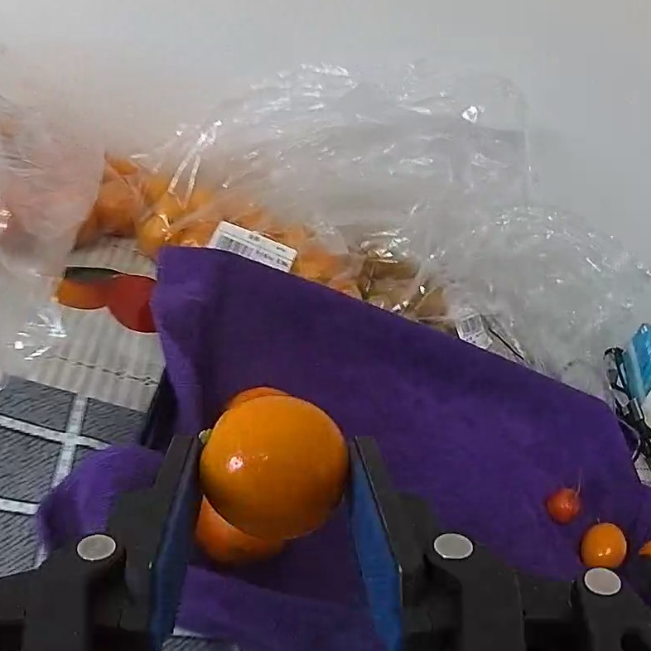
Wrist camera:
Wider than 0.81 inches? I mean the larger orange at (273, 465).
Answer:
Yes.
Along the viewing direction, how far away is the larger orange at (273, 465)?
Answer:
3.9 inches.
So how far away from us is the purple towel at (480, 435) in this picture?
Answer:
12.4 inches.
